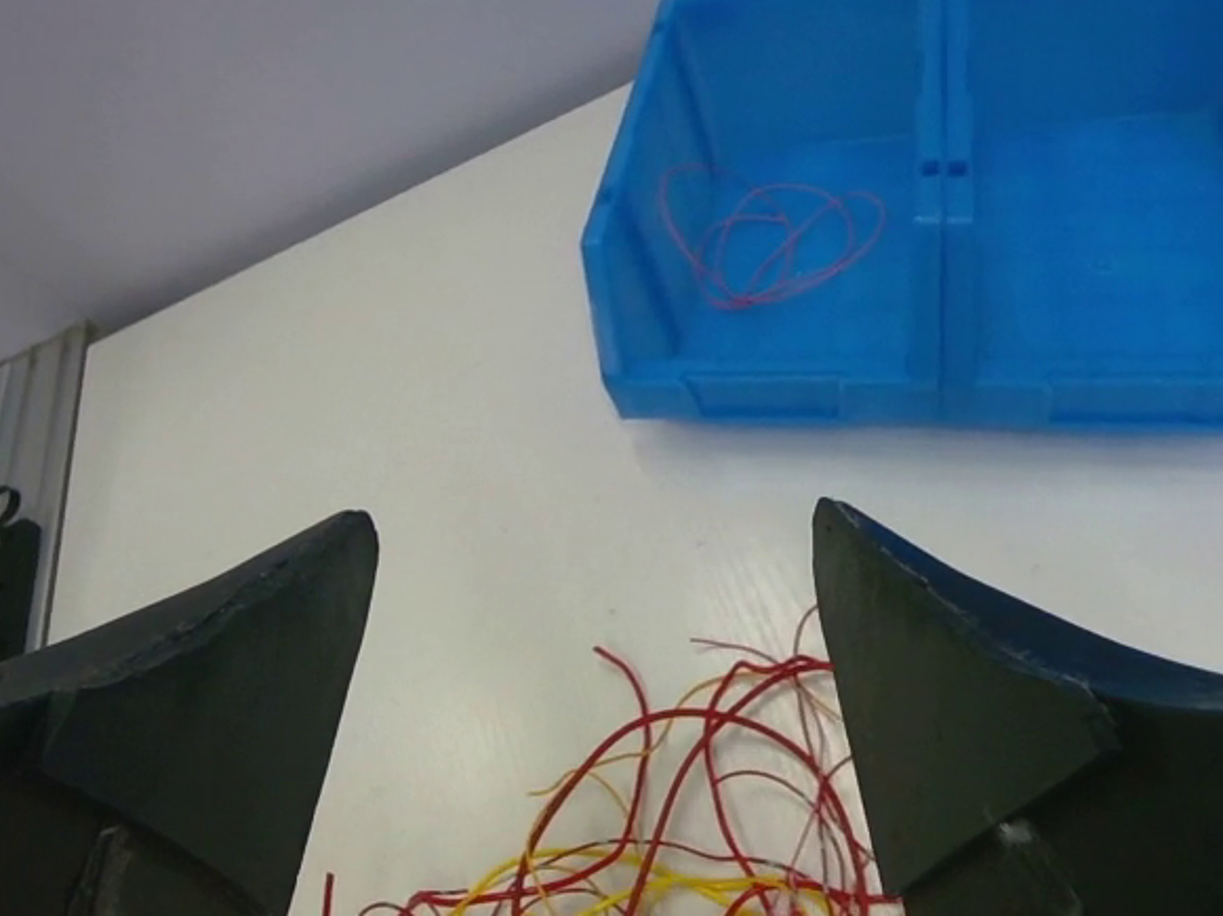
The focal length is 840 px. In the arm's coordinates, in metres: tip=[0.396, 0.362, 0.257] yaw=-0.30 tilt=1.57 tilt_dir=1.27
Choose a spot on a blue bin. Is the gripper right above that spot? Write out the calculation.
Blue bin: at (1059, 104)
Spot straight below the gripper: (752, 833)
Offset right in the image ≈ 0.219 m
Offset up in the image ≈ 0.348 m
Image right, in the arm's axes = (cos(yaw), sin(yaw)) = (cos(-0.30), sin(-0.30)) = (0.955, -0.296)
Image up, in the arm's axes = (-sin(yaw), cos(yaw)) = (0.296, 0.955)
Move = offset right · image right + offset up · image up = 0.219 · (0.955, -0.296) + 0.348 · (0.296, 0.955) = (0.312, 0.268) m
Goal = tip + move = (0.396, 0.362) + (0.312, 0.268) = (0.708, 0.630) m
Length of the move = √(0.312² + 0.268²) = 0.411 m
Lined up (within 0.02 m)? 0.411 ≥ 0.02, so no
